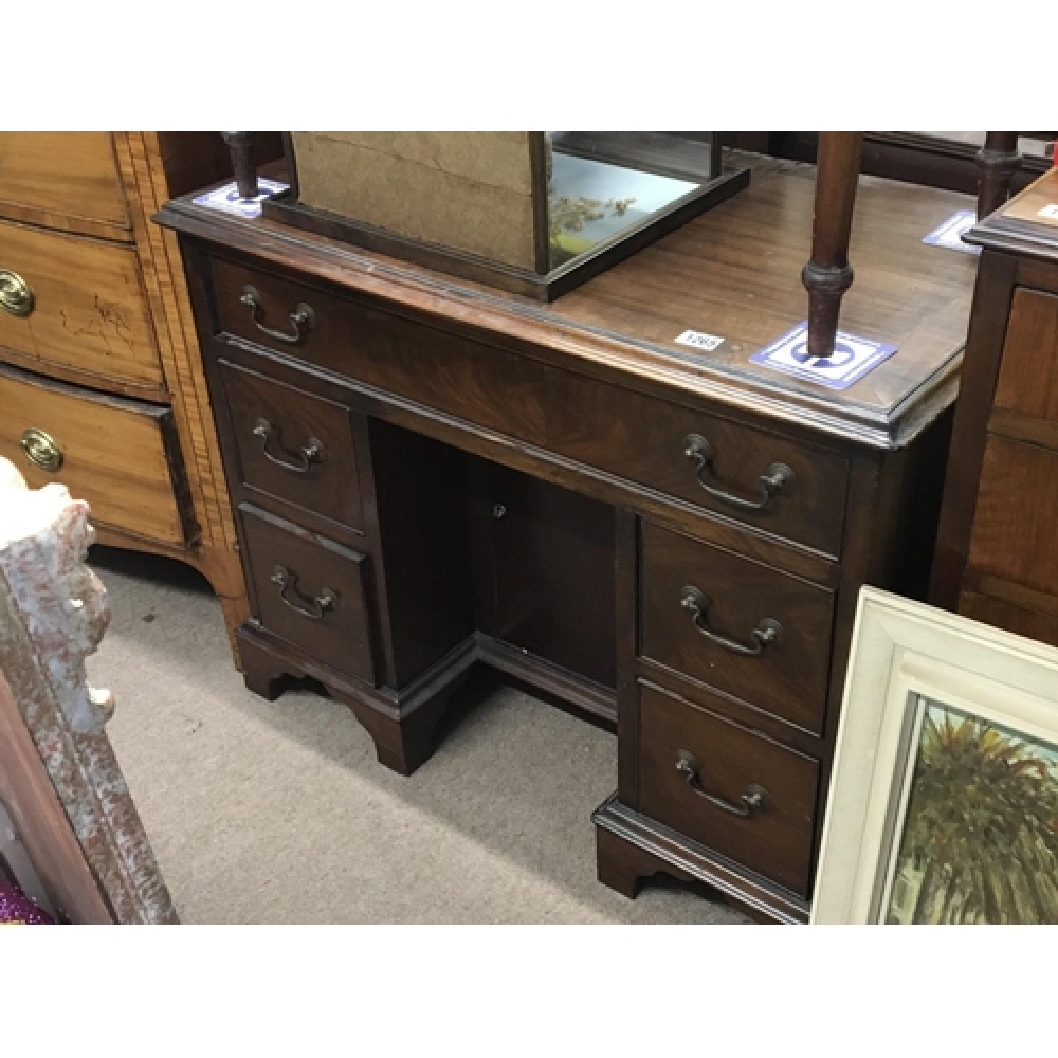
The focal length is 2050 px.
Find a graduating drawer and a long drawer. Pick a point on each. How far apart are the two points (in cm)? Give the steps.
Graduating drawer: pixel (737, 625), depth ~ 236.8 cm
Long drawer: pixel (546, 405), depth ~ 238.1 cm
Offset in the image plane ~ 33.7 cm
Depth offset = 238.1 - 236.8 = 1.3 cm
Total distance = sqrt(offset in the image plane**2 + depth offset**2) = sqrt(33.7**2 + 1.3**2) = 33.7 cm
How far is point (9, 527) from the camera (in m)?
1.671
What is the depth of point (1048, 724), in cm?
211.1
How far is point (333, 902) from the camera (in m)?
2.718
